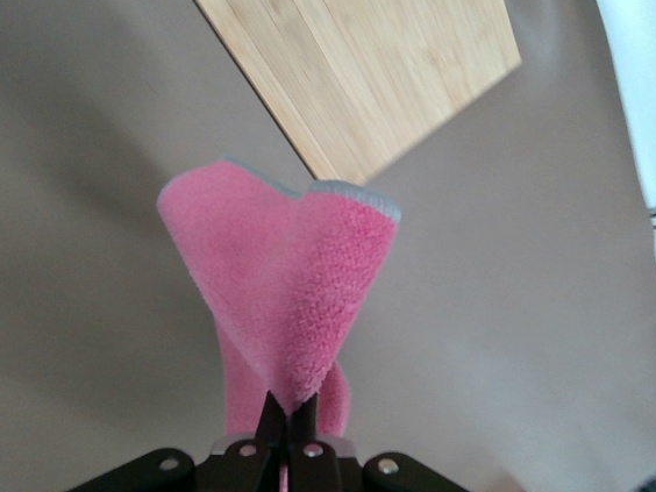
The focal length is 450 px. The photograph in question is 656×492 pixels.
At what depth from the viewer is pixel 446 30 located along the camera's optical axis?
429 millimetres

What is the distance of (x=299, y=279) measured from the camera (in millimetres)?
143

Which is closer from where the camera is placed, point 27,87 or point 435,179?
point 27,87

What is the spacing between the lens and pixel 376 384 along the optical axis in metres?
0.598

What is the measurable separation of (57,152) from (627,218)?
0.702m

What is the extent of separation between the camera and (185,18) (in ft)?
1.186

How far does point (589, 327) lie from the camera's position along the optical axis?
0.715m

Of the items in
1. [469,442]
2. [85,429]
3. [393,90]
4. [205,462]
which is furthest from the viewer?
[469,442]

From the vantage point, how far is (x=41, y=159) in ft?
1.195

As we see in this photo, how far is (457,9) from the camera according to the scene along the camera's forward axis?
1.395ft

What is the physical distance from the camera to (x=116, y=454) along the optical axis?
502 mm

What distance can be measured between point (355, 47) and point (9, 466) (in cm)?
55.3

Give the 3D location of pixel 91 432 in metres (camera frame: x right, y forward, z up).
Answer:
(-0.260, 0.479, -0.205)

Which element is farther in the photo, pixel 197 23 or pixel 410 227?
pixel 410 227

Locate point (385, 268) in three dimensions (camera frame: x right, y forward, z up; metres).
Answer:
(0.067, 0.526, -0.026)

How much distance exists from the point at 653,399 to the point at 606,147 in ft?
1.999

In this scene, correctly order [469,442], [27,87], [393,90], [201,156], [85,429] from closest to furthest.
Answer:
[27,87] → [201,156] → [393,90] → [85,429] → [469,442]

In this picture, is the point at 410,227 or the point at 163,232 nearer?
the point at 163,232

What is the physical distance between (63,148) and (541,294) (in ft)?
1.997

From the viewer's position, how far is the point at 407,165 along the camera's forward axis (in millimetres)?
481

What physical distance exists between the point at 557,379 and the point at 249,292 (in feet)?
2.460

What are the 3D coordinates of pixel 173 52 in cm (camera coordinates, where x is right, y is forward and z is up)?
(-12.5, 36.8, 15.7)

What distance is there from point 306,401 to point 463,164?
16.40 inches
